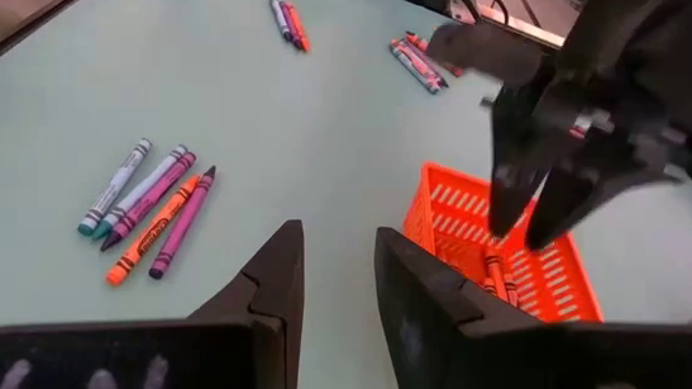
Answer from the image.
Is a small rightward camera yaw a good way to centre the orange crayon seen at (119, 271)? Format: JSON
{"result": "no"}
To centre the purple crayon seen at (170, 247) in the photo, should the camera be panned left or right? Format: JSON
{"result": "left"}
Would shoving the orange crayon seen at (119, 271) rightward bring it closer to the middle of the picture? Format: JSON
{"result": "yes"}
